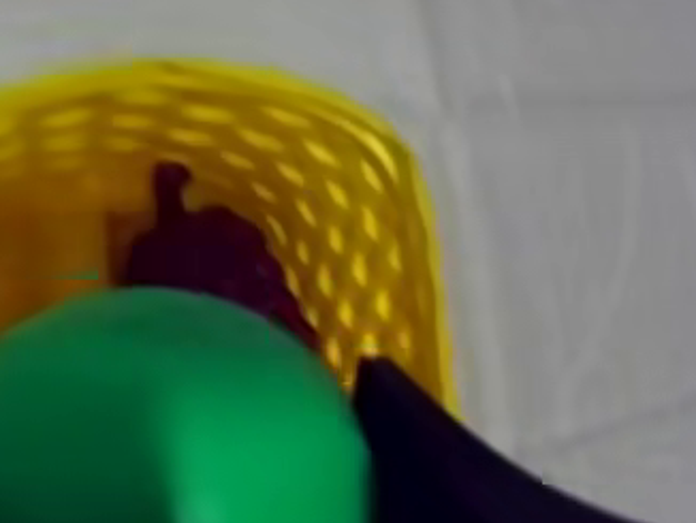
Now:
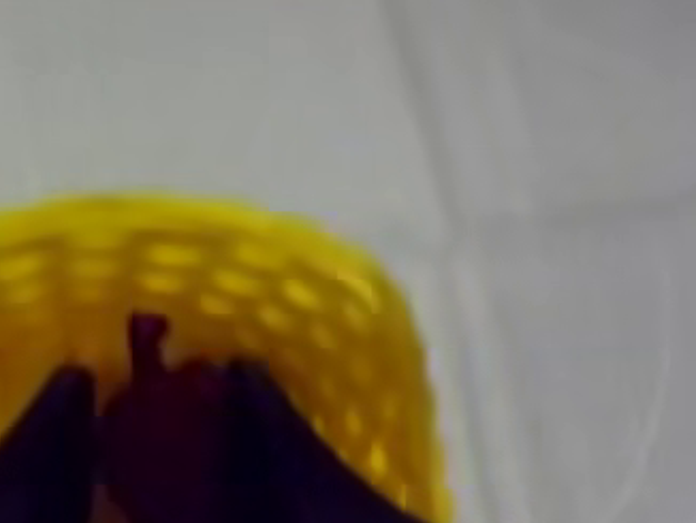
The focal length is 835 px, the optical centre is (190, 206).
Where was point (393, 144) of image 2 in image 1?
[393, 23]
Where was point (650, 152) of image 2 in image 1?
[627, 53]
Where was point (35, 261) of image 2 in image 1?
[80, 116]
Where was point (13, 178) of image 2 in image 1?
[39, 36]
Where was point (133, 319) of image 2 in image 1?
[158, 167]
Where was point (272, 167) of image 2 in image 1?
[281, 37]
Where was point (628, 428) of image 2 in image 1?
[593, 304]
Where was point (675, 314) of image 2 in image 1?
[641, 205]
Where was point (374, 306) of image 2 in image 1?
[389, 166]
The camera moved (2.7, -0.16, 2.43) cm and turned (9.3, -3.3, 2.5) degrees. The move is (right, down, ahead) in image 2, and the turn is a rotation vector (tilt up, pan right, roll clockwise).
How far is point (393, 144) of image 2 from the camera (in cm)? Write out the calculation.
Match in image 1: (393, 23)
Lens distortion: too large to triangulate
Depth ≈ 37.5 cm
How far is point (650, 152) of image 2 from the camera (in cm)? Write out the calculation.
Match in image 1: (627, 53)
Lens distortion: too large to triangulate
Depth ≈ 39.3 cm
